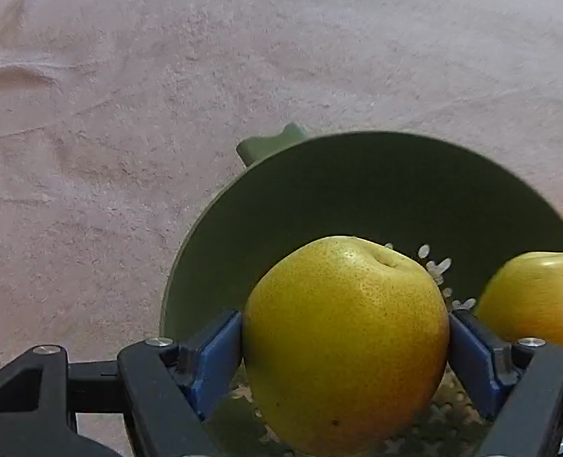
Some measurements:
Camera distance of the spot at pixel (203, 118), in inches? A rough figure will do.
14 inches or so.

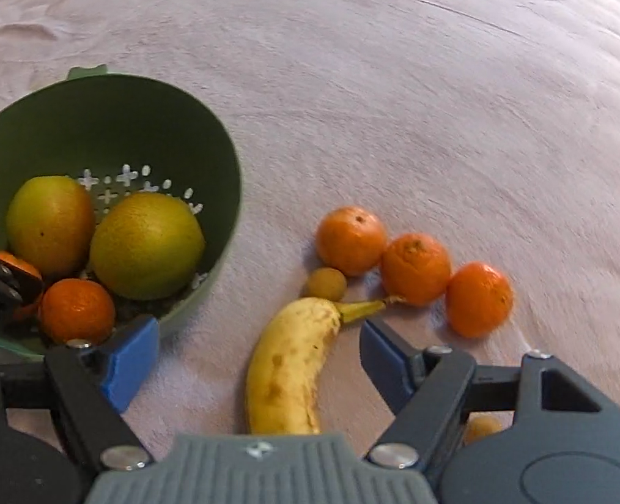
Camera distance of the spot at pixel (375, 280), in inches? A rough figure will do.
12 inches or so.

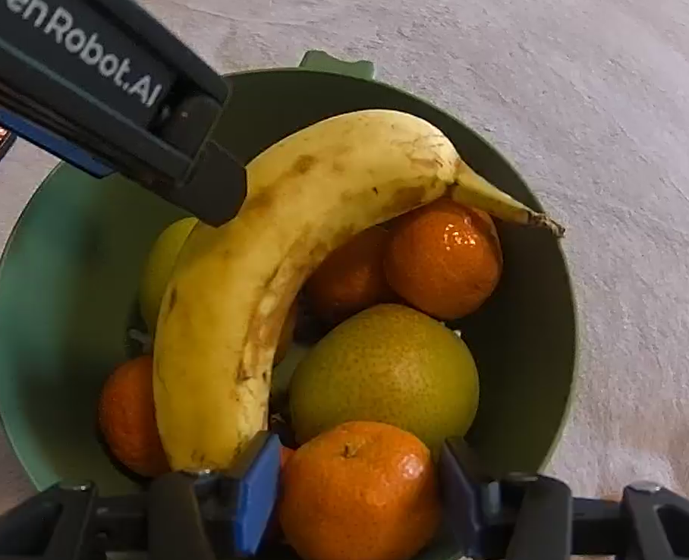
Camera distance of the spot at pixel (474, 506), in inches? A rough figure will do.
4 inches or so.

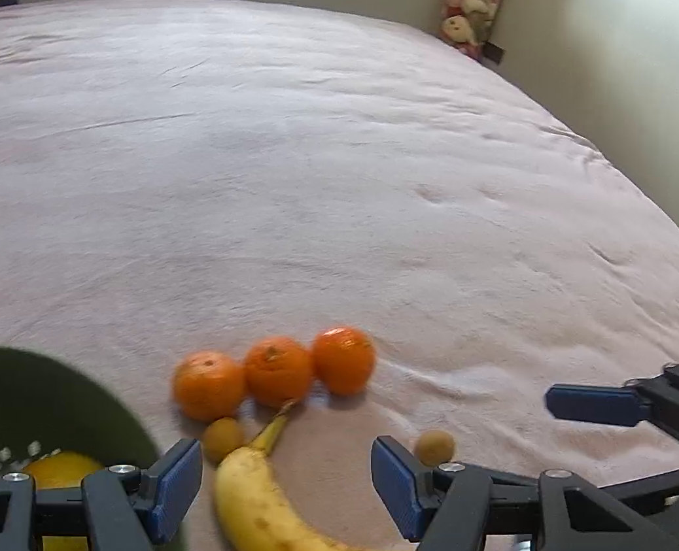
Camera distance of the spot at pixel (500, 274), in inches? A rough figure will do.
19 inches or so.

